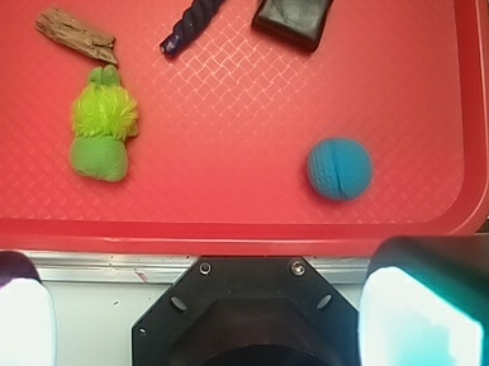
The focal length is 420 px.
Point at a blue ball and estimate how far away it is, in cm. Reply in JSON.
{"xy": [338, 167], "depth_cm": 25.5}
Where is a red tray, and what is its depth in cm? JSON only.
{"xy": [186, 227], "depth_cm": 27.2}
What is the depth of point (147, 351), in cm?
24.9
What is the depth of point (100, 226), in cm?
27.2
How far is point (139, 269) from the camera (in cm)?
27.2
